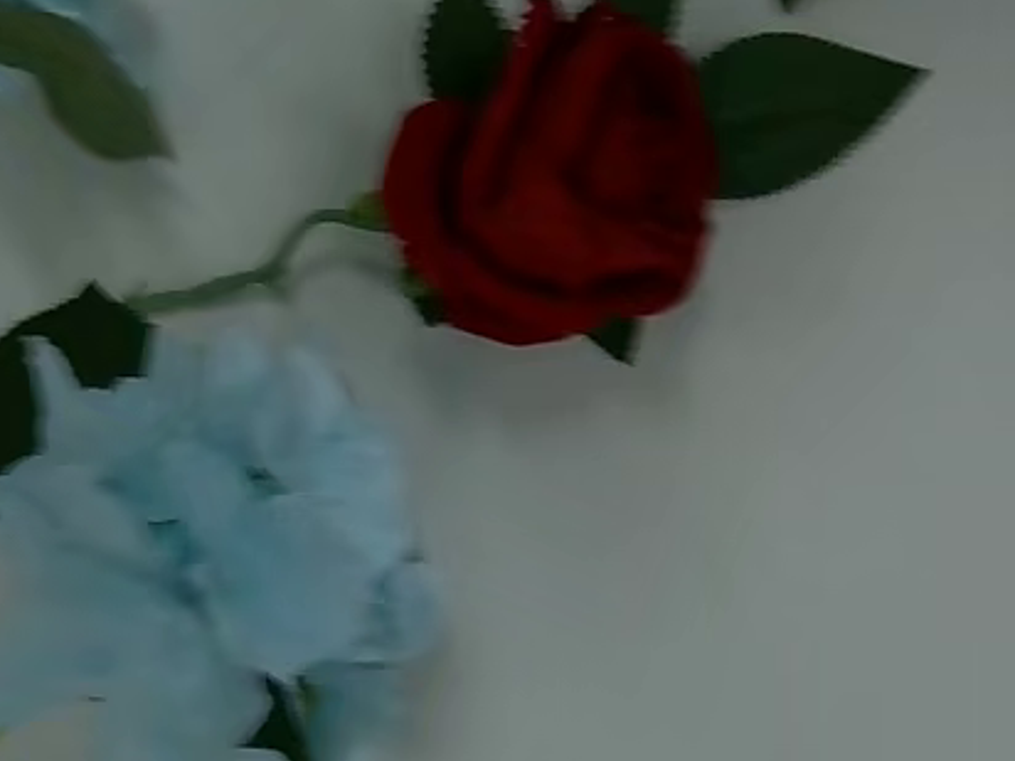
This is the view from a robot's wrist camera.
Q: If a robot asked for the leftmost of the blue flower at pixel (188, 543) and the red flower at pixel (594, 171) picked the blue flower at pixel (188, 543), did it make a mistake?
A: No
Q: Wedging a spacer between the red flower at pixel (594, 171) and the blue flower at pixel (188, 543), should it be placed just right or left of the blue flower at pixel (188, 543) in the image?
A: Right
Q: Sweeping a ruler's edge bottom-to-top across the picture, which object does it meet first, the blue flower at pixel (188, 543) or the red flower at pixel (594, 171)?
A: The blue flower
